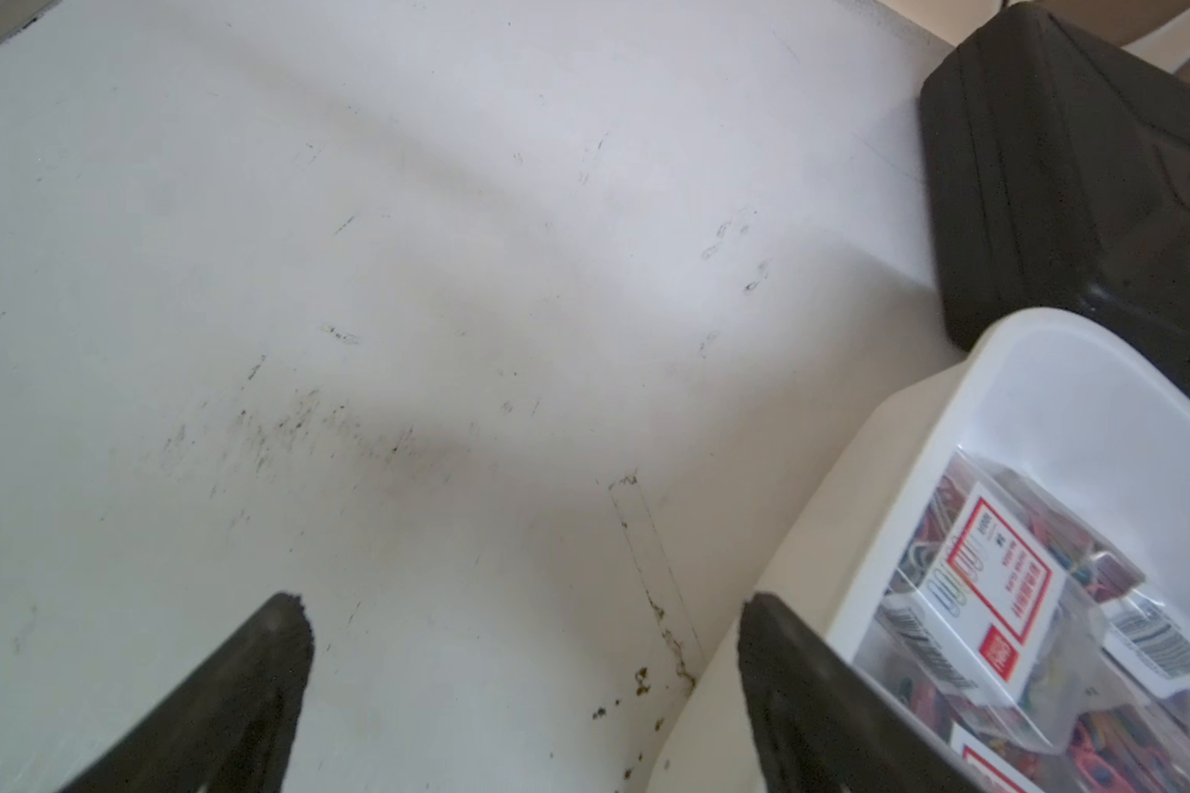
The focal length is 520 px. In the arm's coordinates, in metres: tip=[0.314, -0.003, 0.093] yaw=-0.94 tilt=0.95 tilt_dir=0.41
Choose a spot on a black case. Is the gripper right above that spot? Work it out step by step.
Black case: at (1098, 173)
Where the gripper would land: (455, 611)
Error right in the image ≈ 0.272 m
Error up in the image ≈ 0.164 m
Image right, in the arm's axes = (cos(yaw), sin(yaw)) = (cos(-0.94), sin(-0.94)) = (0.590, -0.808)
Image up, in the arm's axes = (-sin(yaw), cos(yaw)) = (0.808, 0.590)
Move = error right × image right + error up × image up = 0.272 × (0.590, -0.808) + 0.164 × (0.808, 0.590) = (0.293, -0.123) m
Goal = tip + move = (0.314, -0.003) + (0.293, -0.123) = (0.607, -0.126) m
Length of the move = √(0.293² + (-0.123)²) = 0.318 m
Lined up (within 0.02 m)? 0.318 ≥ 0.02, so no
